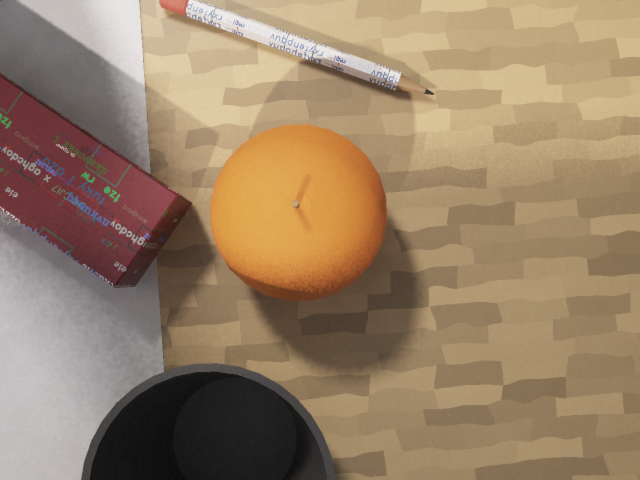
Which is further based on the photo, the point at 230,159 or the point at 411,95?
the point at 411,95

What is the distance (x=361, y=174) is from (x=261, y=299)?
9.0 cm

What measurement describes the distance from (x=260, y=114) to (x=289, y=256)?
0.10 meters

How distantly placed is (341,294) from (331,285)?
5.2 cm

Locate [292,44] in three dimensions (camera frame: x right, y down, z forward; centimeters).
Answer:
(-1.3, -9.2, 34.2)

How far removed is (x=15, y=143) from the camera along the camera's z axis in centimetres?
31.1

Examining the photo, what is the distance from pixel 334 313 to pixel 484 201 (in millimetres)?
90

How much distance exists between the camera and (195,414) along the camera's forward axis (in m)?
0.34

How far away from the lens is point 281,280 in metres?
0.29

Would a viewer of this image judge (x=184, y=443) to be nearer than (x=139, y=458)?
No

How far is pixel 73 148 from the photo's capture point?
311 millimetres

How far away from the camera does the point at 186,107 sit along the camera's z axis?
1.146 feet

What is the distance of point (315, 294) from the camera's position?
29.7 cm

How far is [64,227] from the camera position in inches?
12.20

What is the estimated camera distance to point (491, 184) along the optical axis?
0.35 meters

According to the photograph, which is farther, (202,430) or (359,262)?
(202,430)

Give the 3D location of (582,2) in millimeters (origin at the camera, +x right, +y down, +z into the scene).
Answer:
(127, -115, 352)

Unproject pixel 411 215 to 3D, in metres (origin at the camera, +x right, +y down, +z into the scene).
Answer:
(0.044, -0.012, 0.347)

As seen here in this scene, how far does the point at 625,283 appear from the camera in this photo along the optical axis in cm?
34.6

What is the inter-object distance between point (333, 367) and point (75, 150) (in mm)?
152
